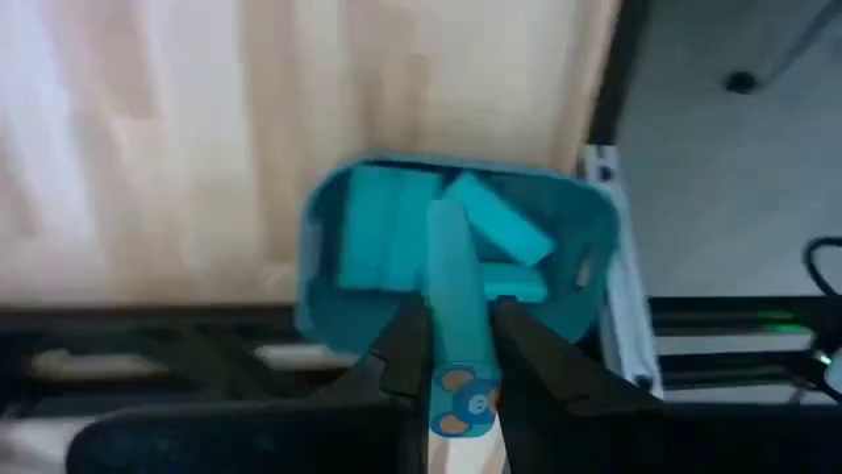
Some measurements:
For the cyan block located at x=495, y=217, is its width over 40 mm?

no

